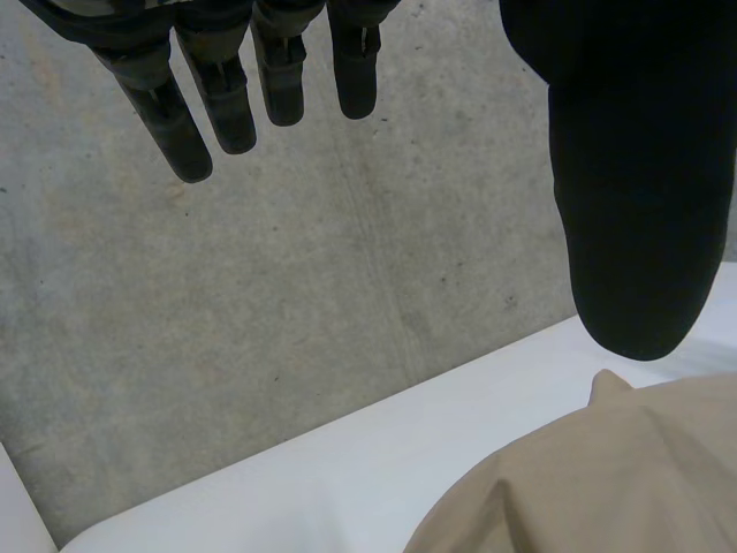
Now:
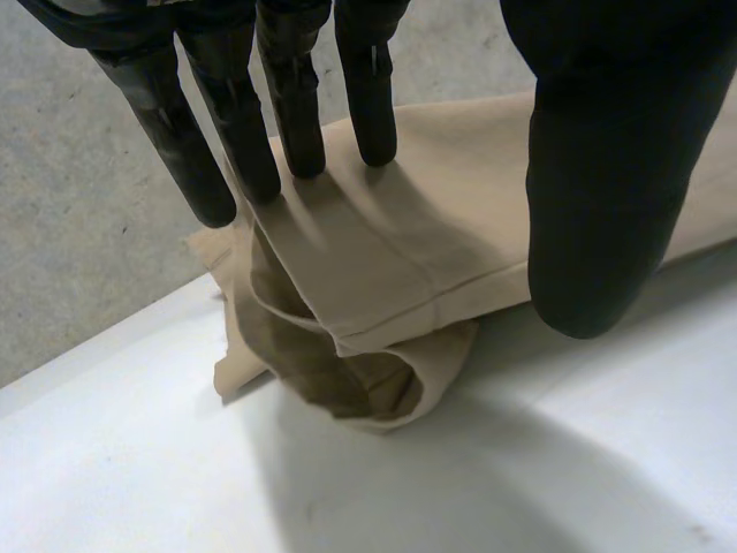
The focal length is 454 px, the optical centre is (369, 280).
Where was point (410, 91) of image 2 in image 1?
[525, 284]
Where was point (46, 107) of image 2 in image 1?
[244, 281]
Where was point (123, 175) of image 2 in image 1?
[286, 336]
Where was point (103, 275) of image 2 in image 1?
[251, 414]
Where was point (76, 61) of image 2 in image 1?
[273, 248]
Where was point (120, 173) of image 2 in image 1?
[284, 334]
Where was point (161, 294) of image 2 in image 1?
[292, 434]
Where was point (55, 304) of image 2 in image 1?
[211, 433]
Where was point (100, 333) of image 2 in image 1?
[242, 466]
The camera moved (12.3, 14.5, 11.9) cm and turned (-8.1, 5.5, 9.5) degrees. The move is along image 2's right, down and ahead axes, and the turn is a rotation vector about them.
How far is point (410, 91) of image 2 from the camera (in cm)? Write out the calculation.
Match in image 1: (525, 284)
Lens distortion: small
With the camera's turn undone = (525, 284) rotated by (8.1, -5.5, -9.5) degrees = (473, 199)
Parallax in y = 199 − 91 = 108 px
Pixels from centre = 199 − 280 = -81 px
Depth = (focal length × move down − pixels from centre × move ahead) ÷ parallax = (454 × 14.5 − (-81) × 11.9) ÷ 108 = (6583 − (-963.9)) ÷ 108 = 7546.9 ÷ 108 = 69.9 cm
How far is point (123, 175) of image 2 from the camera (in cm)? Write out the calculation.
Match in image 1: (286, 336)
Lens distortion: small
With the camera's turn undone = (286, 336) rotated by (8.1, -5.5, -9.5) degrees = (246, 289)
Parallax in x = 246 − 123 = 123 px
Pixels from centre = 246 − 369 = -123 px
Depth = (focal length × move right − pixels from centre × move ahead) ÷ parallax = (454 × 12.3 − (-123) × 11.9) ÷ 123 = (5584.2 − (-1463.7)) ÷ 123 = 7047.9 ÷ 123 = 57.3 cm
